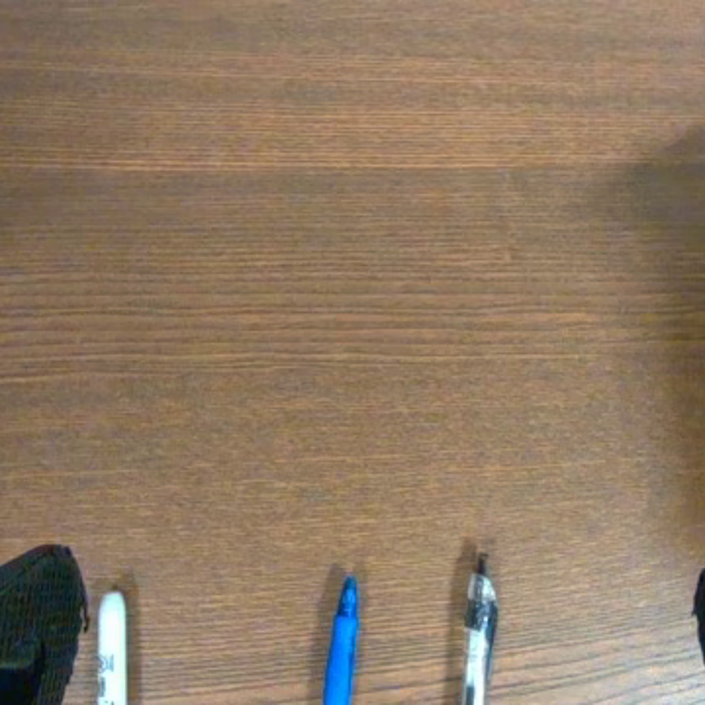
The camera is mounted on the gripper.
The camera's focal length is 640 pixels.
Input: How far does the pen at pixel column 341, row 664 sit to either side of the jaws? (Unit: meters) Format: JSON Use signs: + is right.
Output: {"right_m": -0.025}
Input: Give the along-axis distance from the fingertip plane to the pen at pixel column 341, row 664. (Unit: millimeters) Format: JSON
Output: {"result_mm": 117}
